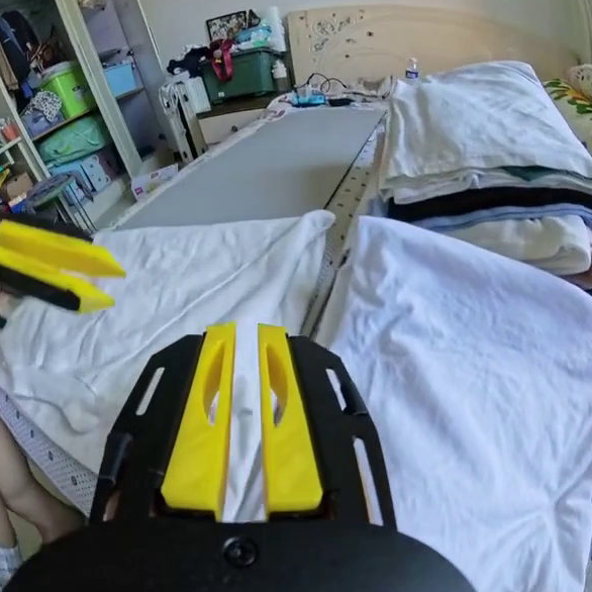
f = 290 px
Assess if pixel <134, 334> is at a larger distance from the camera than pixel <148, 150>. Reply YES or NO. NO
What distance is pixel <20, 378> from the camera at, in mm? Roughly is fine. The camera is separated from pixel <20, 378> by 307mm.
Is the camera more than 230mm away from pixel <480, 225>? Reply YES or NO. YES
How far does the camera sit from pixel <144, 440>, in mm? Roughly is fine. The camera sees pixel <144, 440> at a depth of 62mm.
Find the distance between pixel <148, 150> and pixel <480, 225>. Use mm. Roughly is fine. The distance of pixel <148, 150> from pixel <480, 225> is about 3335mm.
